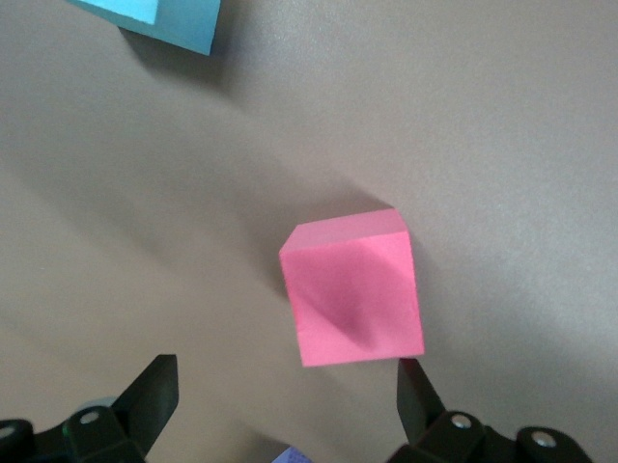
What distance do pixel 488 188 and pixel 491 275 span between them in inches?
2.05

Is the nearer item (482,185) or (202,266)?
(482,185)

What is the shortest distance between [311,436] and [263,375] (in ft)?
0.188

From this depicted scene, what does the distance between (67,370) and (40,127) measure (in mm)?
175

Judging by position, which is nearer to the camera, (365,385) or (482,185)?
(482,185)

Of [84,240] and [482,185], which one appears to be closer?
[482,185]

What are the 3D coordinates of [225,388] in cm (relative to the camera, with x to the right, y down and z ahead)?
(-6.1, 10.8, 26.3)

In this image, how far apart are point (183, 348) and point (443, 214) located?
19.4 centimetres

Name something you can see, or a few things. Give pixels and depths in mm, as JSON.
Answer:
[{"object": "red block", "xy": [352, 286], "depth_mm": 171}]

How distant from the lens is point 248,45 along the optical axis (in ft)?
0.681

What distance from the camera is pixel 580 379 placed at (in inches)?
9.03

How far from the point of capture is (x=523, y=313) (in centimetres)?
22.4

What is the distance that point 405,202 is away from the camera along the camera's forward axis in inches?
8.55

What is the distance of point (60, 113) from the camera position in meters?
0.230

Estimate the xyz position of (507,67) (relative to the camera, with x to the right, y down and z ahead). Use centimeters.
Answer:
(10.2, -8.9, 19.4)

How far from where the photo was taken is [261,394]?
26.0 centimetres

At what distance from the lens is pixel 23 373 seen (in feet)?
0.927

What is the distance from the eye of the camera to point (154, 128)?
225mm
